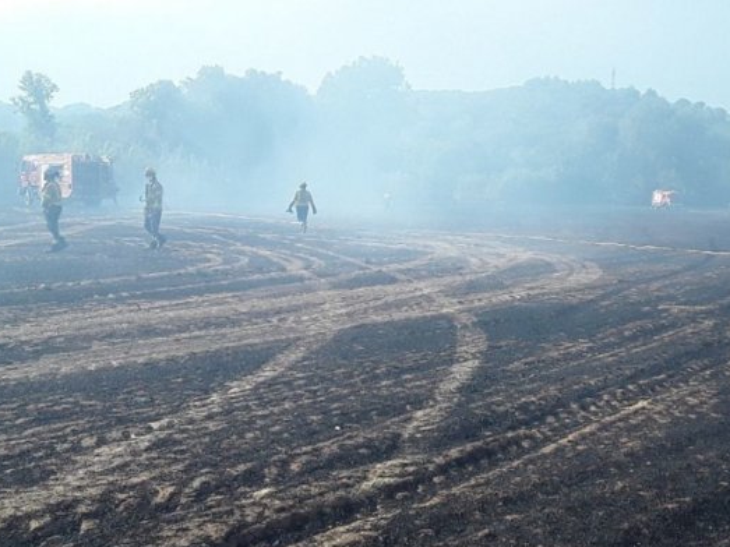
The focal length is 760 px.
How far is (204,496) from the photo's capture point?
14.9 feet

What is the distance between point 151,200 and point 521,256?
30.6 ft

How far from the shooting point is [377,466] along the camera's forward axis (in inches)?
197

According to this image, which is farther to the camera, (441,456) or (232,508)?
(441,456)

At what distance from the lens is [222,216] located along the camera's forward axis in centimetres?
3607

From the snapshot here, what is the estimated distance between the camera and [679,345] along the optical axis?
8666 mm

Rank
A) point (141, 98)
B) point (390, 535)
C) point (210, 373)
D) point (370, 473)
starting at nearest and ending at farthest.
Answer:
point (390, 535)
point (370, 473)
point (210, 373)
point (141, 98)

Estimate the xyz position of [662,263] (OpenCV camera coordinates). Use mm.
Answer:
(6876, -241, 17425)

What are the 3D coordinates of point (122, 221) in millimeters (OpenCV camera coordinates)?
(-10148, -2187, 31843)

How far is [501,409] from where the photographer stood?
247 inches

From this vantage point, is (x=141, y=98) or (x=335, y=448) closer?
(x=335, y=448)

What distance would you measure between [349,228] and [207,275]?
15115 mm

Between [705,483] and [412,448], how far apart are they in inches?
75.0

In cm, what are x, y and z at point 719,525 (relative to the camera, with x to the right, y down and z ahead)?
(195, 139, 415)

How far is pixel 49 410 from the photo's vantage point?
6.21 metres

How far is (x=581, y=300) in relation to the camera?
39.2 feet

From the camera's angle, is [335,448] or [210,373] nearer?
[335,448]

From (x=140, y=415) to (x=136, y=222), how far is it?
26.3 m

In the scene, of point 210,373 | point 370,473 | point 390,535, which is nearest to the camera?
point 390,535

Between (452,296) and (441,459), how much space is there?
7516 millimetres

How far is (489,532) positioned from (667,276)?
12.2 meters

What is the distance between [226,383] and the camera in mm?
7123

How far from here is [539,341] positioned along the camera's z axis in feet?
29.6
